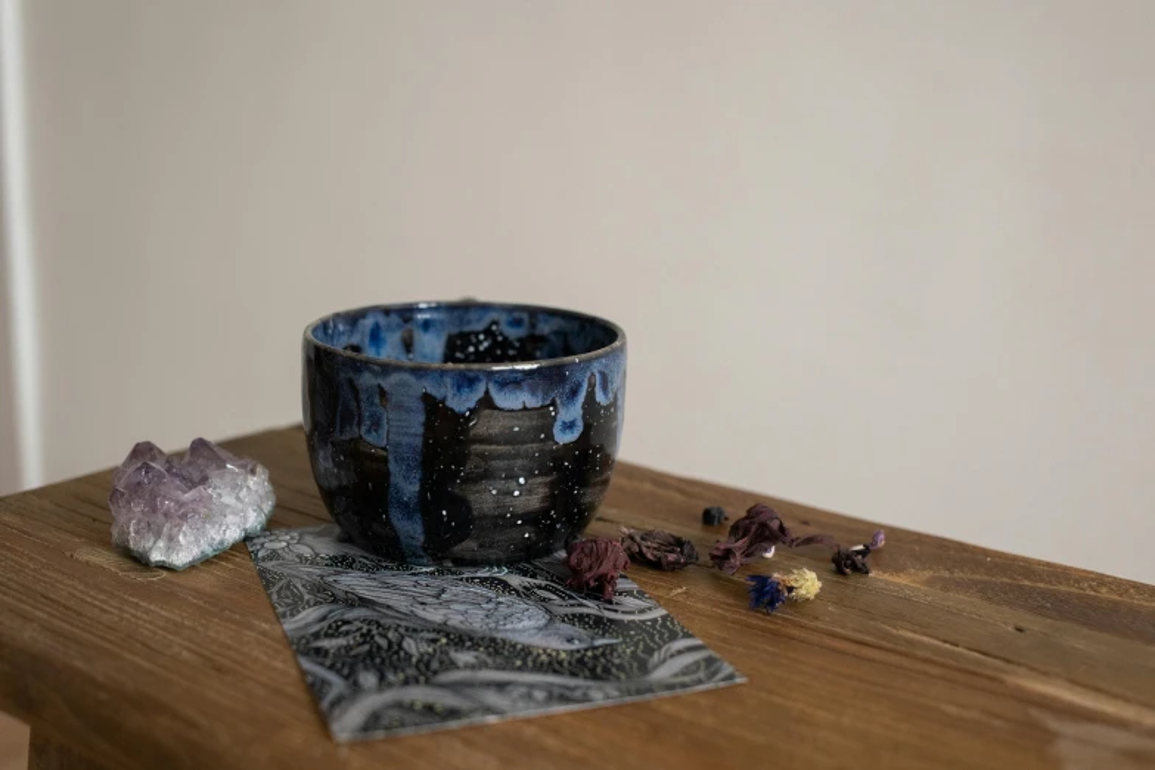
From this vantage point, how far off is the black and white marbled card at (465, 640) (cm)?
About 47.1 centimeters.
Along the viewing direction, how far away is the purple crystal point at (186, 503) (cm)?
Estimated at 51.7 centimeters.
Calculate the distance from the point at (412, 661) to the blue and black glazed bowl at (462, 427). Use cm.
About 7.5 centimeters apart.
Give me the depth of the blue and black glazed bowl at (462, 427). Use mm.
Its depth is about 495 millimeters.
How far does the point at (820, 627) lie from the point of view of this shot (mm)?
Looks like 493 millimeters.
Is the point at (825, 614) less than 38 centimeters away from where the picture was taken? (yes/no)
No.
